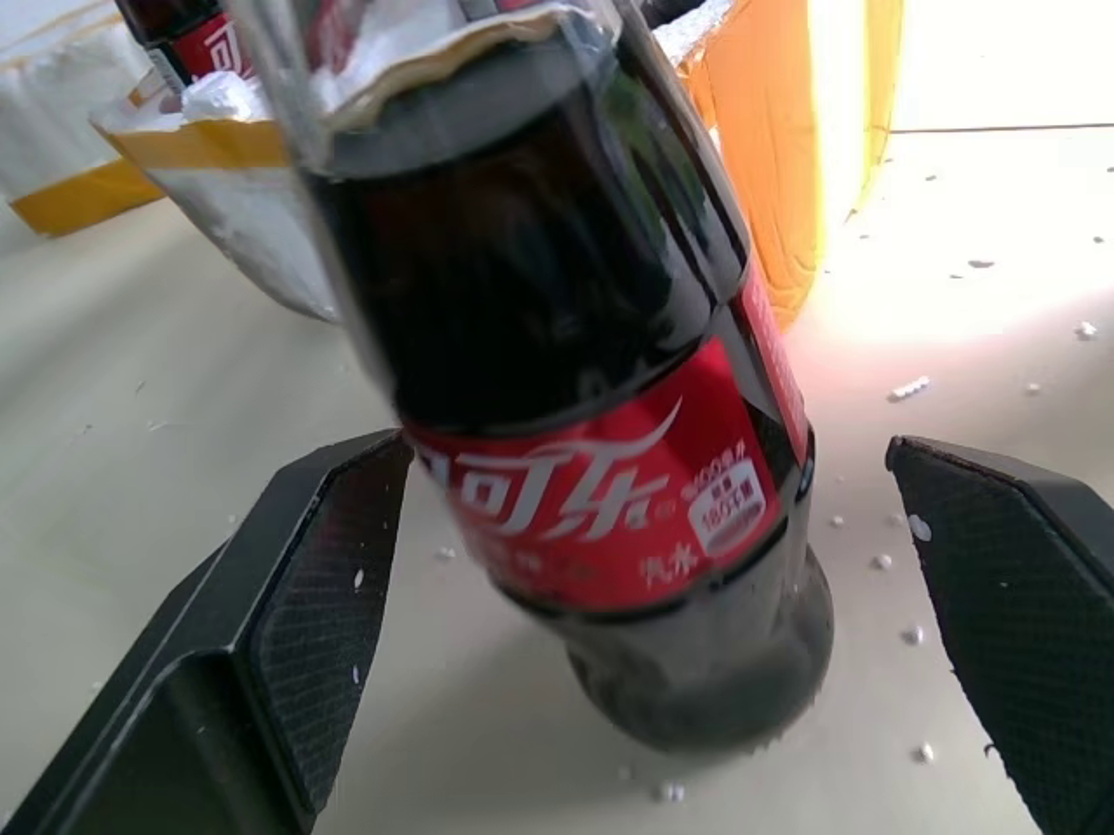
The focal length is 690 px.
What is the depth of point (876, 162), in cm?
22.3
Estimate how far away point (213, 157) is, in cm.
21.3
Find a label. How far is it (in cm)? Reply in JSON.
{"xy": [597, 514], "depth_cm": 7.9}
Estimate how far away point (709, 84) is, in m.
0.13
